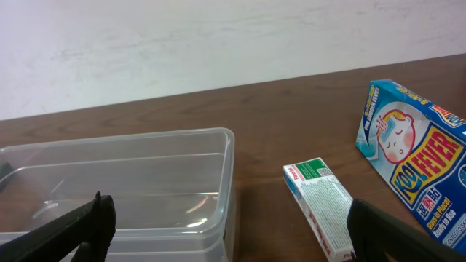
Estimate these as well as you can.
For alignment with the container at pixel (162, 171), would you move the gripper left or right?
Left.
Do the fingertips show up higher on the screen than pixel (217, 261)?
Yes.
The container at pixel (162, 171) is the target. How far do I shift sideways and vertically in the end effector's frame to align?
0.088 m to the left / 0.102 m down.
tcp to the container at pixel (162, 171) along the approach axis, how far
0.180 m.
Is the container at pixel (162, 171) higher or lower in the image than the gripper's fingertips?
Higher.
